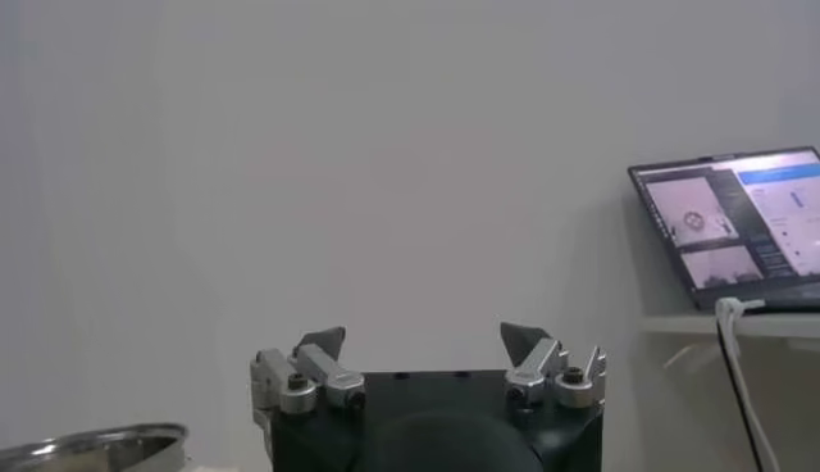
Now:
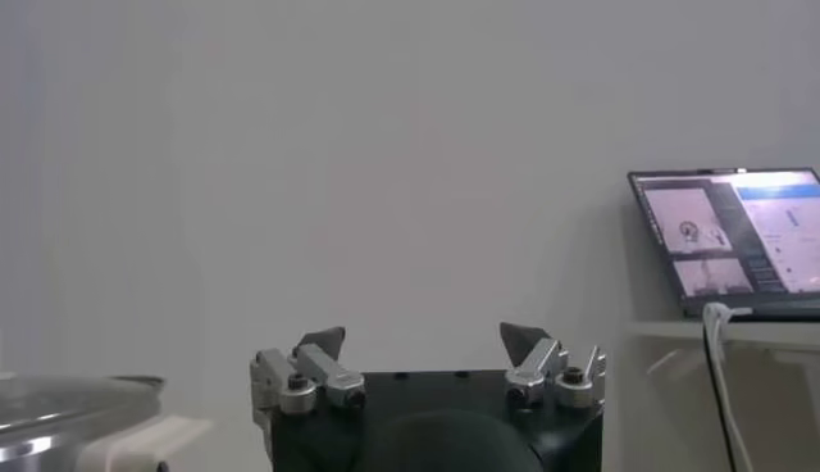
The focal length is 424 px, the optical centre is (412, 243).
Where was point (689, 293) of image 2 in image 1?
[699, 285]
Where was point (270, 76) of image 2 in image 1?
[262, 101]
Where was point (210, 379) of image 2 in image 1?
[229, 409]
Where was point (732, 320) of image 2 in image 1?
[745, 313]
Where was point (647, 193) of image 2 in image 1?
[649, 186]
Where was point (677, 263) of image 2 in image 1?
[684, 255]
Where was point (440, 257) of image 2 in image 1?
[446, 268]
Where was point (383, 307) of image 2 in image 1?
[394, 323]
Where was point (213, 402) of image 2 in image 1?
[233, 432]
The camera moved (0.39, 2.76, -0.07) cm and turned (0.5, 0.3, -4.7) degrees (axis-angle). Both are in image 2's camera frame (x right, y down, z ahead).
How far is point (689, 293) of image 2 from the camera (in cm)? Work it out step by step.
In image 1: (699, 285)
Lens distortion: small
Without the rotation = (699, 285) rotated by (-0.5, -0.3, 4.7) degrees = (692, 312)
Parallax in y = 312 − 293 = 19 px
Pixels from centre = 312 − 243 = 69 px
Depth = (focal length × move down − pixels from centre × move ahead) / parallax = (424 × 2.76 − 69 × (-0.07)) / 19 = (1170.24 − (-4.83)) / 19 = 1175.07 / 19 = 61.8 cm
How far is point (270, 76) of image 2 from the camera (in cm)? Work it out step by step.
In image 1: (262, 101)
Lens distortion: small
Without the rotation = (262, 101) rotated by (-0.5, -0.3, 4.7) degrees = (272, 93)
Parallax in y = 93 − 76 = 17 px
Pixels from centre = 93 − 243 = -150 px
Depth = (focal length × move down − pixels from centre × move ahead) / parallax = (424 × 2.76 − (-150) × (-0.07)) / 17 = (1170.24 − 10.5) / 17 = 1159.74 / 17 = 68.2 cm
